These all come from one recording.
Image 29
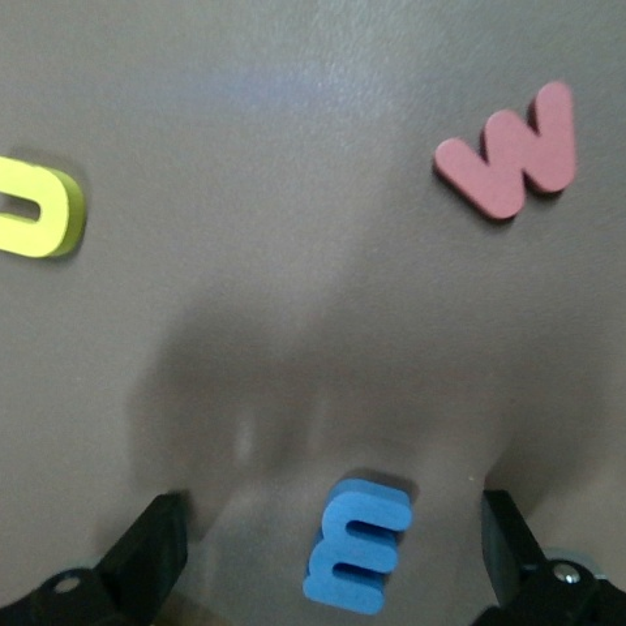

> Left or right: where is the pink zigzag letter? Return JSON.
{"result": "right"}
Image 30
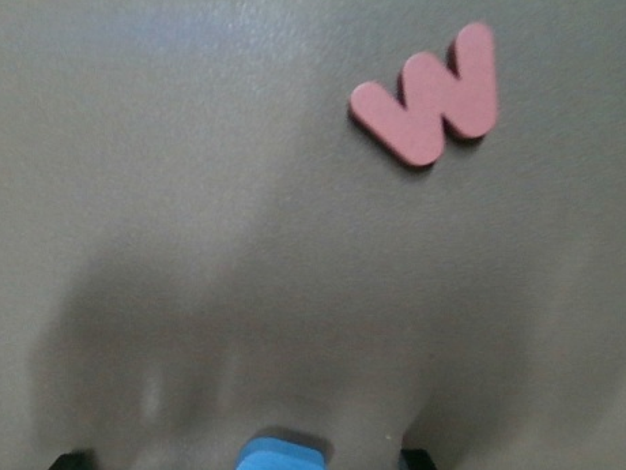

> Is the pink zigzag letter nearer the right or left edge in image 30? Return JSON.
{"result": "right"}
